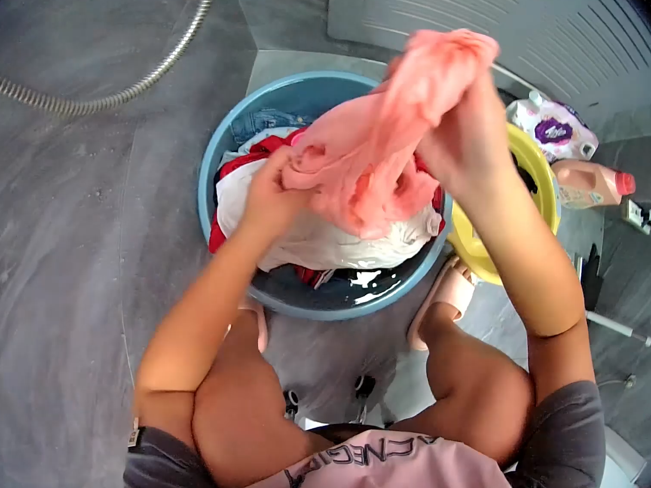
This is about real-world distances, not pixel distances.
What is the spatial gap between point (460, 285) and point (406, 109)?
56.3cm

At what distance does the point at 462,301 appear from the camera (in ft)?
1.894

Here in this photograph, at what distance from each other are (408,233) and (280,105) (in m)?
0.323

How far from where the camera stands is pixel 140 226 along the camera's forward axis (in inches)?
11.26

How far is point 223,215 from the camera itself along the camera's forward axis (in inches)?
16.60

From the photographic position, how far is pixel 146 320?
31.4 cm

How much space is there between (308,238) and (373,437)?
312 millimetres

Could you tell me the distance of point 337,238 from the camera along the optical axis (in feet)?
1.424

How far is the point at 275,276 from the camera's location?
468 millimetres

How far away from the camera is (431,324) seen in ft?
1.874

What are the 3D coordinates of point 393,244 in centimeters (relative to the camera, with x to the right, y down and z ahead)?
(11.4, 0.1, 43.4)

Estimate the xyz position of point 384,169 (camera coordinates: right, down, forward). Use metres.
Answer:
(0.052, -0.065, 0.222)

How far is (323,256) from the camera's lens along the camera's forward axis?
45.0 cm

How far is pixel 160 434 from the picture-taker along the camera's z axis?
164 millimetres

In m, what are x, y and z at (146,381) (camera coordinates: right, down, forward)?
(-0.203, 0.155, 0.220)
